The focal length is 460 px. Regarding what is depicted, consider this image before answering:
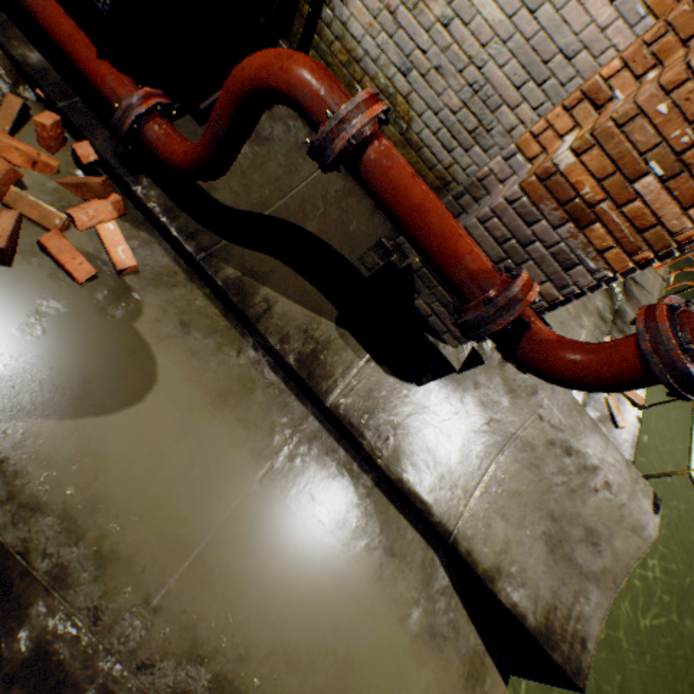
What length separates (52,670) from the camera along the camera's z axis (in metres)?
1.83

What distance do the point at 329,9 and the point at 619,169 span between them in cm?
215

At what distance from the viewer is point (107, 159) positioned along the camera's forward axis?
274 cm

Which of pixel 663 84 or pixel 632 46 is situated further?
pixel 632 46

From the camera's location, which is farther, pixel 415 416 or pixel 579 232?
pixel 415 416

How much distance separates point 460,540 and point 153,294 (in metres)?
2.60

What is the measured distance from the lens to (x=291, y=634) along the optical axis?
8.33ft

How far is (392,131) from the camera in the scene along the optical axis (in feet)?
10.6

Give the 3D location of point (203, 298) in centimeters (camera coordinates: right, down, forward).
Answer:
(-93, -32, 292)

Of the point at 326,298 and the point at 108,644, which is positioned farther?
the point at 326,298

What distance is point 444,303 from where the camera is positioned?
119 inches

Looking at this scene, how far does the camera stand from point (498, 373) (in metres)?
3.66

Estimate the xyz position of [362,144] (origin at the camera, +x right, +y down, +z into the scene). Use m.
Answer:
(0.06, -0.85, 1.91)

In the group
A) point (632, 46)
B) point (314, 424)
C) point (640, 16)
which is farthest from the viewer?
point (314, 424)

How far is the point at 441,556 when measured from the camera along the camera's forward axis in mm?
3310

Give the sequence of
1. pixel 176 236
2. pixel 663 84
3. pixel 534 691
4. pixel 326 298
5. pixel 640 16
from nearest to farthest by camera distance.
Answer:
pixel 663 84 → pixel 640 16 → pixel 176 236 → pixel 326 298 → pixel 534 691

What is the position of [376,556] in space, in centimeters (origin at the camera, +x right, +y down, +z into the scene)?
(18, 132, 300)

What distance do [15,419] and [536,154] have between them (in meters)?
2.97

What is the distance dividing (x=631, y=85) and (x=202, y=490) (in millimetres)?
2895

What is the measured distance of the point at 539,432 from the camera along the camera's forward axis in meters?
3.73

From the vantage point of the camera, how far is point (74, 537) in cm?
212

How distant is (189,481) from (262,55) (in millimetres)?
2136

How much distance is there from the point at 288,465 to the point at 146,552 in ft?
2.99
